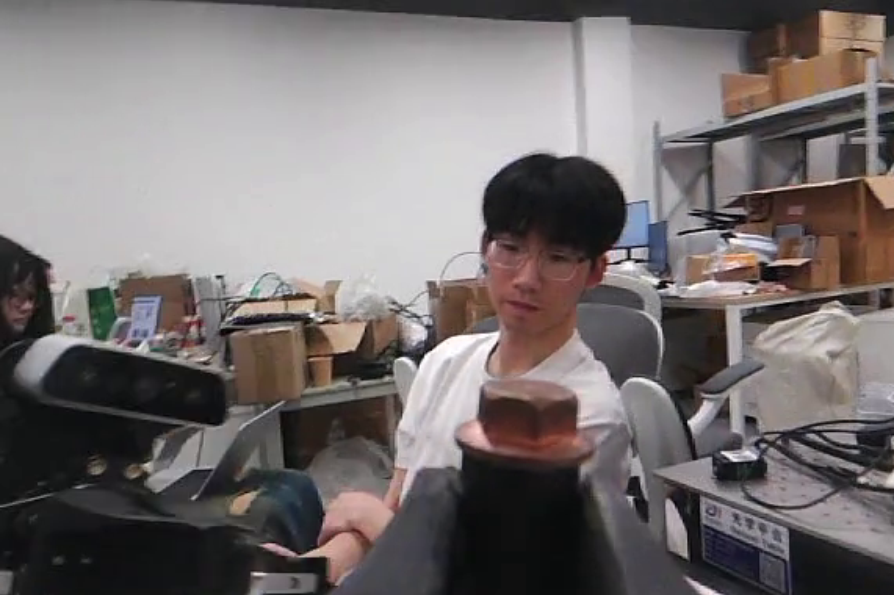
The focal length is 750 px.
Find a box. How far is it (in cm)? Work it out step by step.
Pixel: (270, 354)
Edge pixels: (264, 326), (274, 402)
Apparent size = √((274 − 264)² + (402 − 326)²) = 77 px
True size ≈ 21.8 cm
Distance = focal length × true size ÷ apparent size = 750 × 21.8 ÷ 77 = 212.3 cm
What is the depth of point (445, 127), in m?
3.795
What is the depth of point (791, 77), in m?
3.901
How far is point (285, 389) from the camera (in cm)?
216.0
